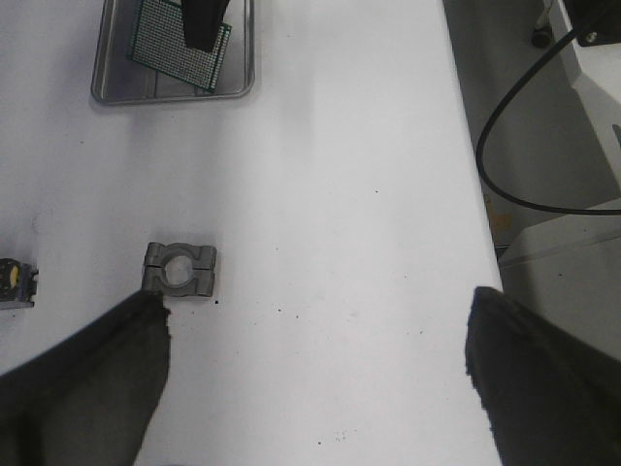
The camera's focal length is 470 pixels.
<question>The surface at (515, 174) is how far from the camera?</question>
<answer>47 inches</answer>
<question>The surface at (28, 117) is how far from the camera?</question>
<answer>17 inches</answer>
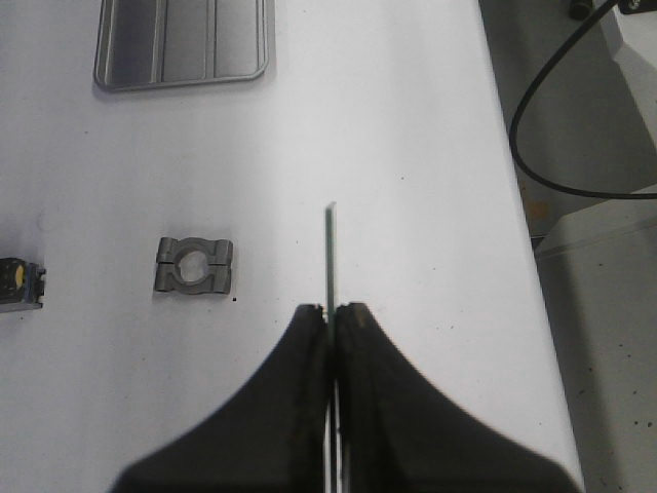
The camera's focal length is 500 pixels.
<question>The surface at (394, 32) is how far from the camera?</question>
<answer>17 inches</answer>
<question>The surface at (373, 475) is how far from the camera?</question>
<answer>3 inches</answer>
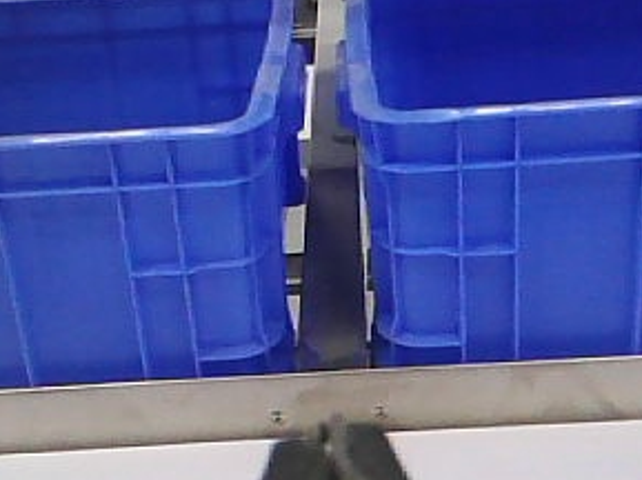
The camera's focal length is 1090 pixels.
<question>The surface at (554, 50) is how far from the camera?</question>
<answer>33 inches</answer>
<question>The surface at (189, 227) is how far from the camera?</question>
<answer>22 inches</answer>
